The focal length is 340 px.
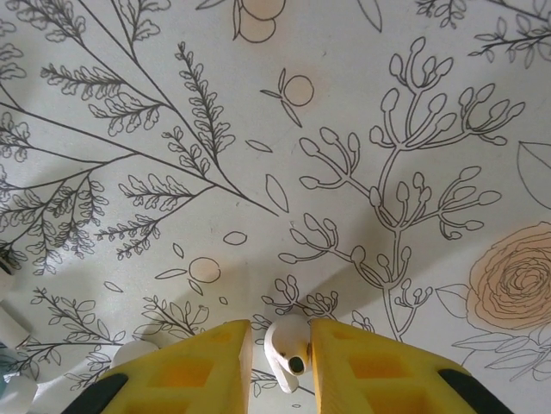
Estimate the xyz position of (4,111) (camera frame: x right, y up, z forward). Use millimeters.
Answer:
(-64, 22, 77)

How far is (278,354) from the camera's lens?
0.095 m

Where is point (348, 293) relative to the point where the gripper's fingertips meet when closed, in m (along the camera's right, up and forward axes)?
(0.020, 0.010, 0.007)

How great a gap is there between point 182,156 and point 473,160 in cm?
7.3

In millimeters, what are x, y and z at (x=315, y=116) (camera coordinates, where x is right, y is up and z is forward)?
(9, 21, 80)

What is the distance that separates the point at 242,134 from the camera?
8.1 cm

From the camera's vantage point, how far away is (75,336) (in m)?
0.105

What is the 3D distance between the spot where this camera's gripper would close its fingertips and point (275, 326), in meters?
0.008

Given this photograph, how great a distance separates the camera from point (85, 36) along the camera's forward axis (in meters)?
0.071

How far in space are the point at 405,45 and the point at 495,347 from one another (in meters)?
0.101

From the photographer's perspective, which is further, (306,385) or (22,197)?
(306,385)

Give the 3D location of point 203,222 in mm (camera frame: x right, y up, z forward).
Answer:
(-20, -4, 90)

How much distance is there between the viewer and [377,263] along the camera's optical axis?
0.317ft

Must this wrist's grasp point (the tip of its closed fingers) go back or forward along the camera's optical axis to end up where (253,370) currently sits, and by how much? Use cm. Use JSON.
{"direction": "forward", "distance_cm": 1.9}

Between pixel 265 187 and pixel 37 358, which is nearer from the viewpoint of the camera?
pixel 265 187

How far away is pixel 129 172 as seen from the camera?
84mm

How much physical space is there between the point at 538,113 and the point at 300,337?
0.278 ft

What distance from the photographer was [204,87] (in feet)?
0.250

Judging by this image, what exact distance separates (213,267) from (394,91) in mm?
66

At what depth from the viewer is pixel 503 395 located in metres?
0.121

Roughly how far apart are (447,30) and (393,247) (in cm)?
5.5

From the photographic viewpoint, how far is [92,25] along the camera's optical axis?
0.071 metres

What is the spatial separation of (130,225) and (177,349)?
1.41 inches

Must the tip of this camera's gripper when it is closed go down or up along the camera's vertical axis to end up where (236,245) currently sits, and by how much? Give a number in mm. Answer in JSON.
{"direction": "up", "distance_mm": 25}
